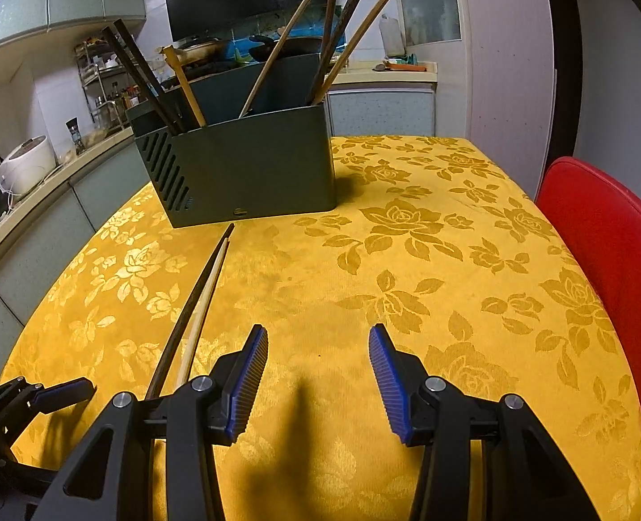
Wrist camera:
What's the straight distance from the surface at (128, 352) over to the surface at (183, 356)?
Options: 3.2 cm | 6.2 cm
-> 6.2 cm
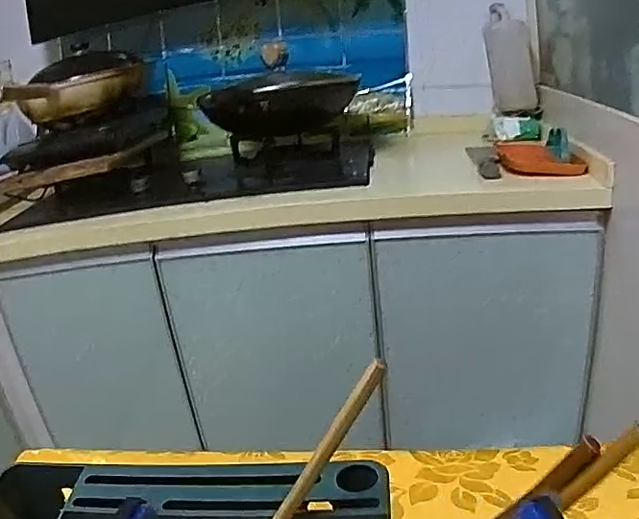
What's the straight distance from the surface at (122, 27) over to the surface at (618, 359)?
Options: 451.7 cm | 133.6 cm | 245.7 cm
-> 133.6 cm
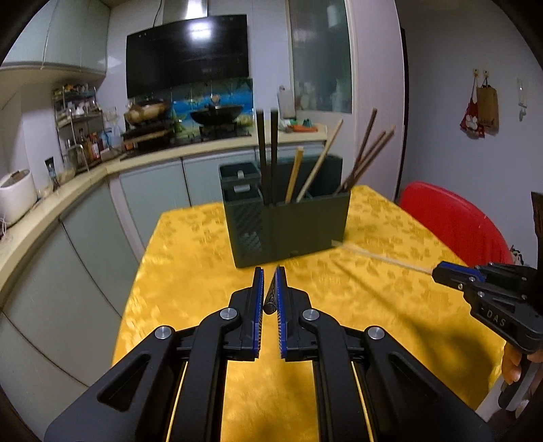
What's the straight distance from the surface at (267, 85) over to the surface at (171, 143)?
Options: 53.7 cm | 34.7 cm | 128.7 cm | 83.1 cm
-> 83.1 cm
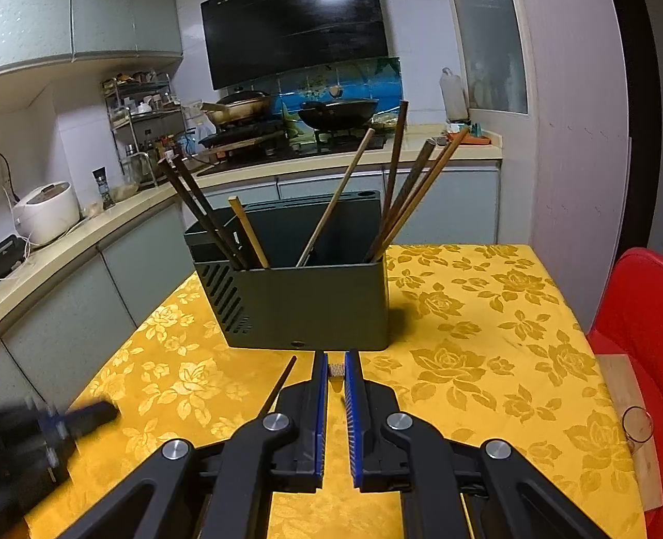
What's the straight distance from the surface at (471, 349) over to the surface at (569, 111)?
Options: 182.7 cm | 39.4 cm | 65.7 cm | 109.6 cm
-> 65.7 cm
